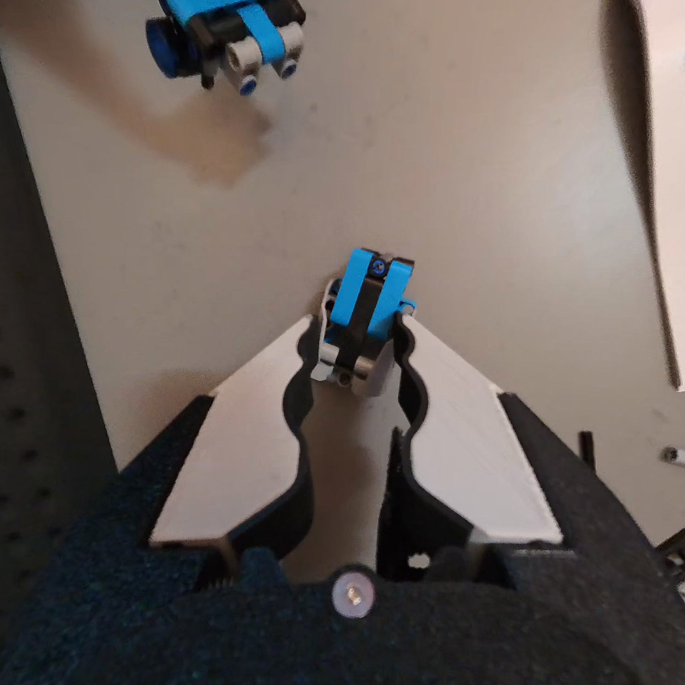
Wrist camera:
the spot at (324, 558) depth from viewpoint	20.3 cm
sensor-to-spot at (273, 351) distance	11.2 cm
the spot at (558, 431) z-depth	17.9 cm
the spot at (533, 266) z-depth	17.2 cm
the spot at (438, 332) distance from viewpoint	18.1 cm
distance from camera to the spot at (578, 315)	17.2 cm
